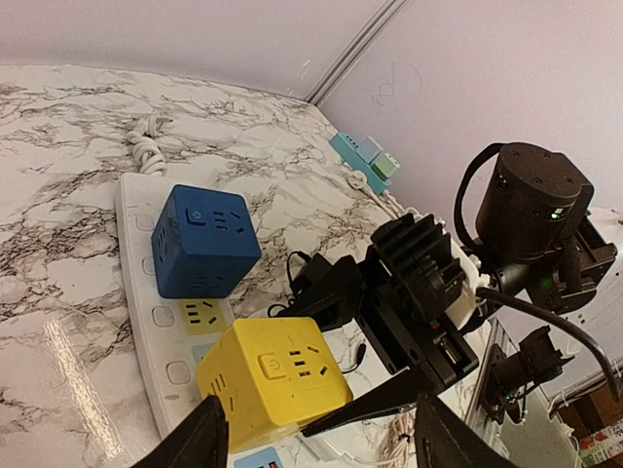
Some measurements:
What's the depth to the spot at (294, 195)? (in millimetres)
Approximately 475 mm.
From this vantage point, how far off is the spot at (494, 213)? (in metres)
Approximately 0.184 m.
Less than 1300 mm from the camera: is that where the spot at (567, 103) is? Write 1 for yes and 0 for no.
1
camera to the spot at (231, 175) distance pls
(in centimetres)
Approximately 41.0 cm.
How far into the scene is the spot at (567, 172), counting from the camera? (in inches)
Approximately 6.1 in.
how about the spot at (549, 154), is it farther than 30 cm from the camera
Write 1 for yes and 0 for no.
0
